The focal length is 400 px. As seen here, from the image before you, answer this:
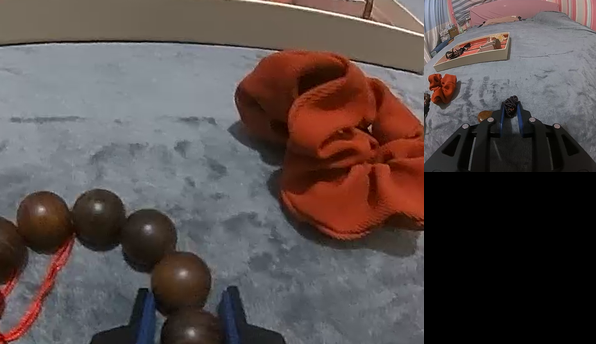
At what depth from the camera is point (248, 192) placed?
161 mm

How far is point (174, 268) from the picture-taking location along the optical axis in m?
0.117

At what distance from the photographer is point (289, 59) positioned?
0.465 feet

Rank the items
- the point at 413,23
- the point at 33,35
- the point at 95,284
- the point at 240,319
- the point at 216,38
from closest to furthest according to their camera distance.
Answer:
1. the point at 240,319
2. the point at 95,284
3. the point at 33,35
4. the point at 216,38
5. the point at 413,23

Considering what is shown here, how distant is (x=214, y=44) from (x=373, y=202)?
0.154 metres

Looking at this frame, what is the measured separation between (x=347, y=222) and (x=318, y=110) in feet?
0.137

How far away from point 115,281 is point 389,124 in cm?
13.0

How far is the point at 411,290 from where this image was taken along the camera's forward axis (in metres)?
0.140

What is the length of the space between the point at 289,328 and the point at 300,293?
15mm

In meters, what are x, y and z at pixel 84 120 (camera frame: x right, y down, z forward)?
(-0.058, -0.024, 0.175)

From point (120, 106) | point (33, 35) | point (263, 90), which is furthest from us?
point (33, 35)

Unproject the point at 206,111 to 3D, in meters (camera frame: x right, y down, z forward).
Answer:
(-0.002, -0.030, 0.193)

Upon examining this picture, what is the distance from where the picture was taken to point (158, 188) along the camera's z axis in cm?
15.5

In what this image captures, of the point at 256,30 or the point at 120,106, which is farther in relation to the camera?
the point at 256,30

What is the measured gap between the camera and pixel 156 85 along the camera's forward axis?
20.1cm

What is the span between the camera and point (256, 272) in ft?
0.448

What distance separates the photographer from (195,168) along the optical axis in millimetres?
166

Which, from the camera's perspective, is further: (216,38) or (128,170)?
(216,38)

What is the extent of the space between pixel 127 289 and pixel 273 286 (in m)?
0.050

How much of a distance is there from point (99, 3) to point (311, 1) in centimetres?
17.4

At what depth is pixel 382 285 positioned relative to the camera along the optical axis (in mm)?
140

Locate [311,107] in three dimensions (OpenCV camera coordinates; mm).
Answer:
(35, -23, 136)

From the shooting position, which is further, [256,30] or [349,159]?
[256,30]
